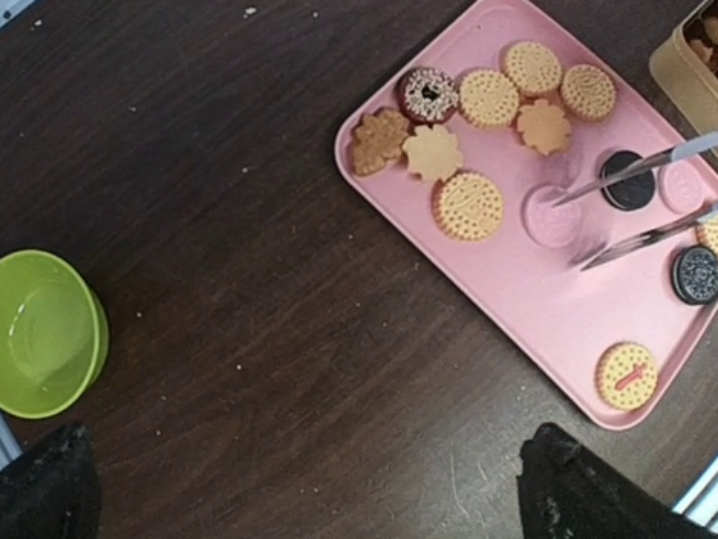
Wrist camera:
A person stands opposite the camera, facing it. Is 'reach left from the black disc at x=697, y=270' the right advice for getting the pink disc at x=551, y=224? no
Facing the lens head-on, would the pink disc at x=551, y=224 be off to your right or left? left
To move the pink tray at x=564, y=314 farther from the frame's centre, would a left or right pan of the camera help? left
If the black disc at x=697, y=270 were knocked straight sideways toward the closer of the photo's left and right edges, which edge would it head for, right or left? right
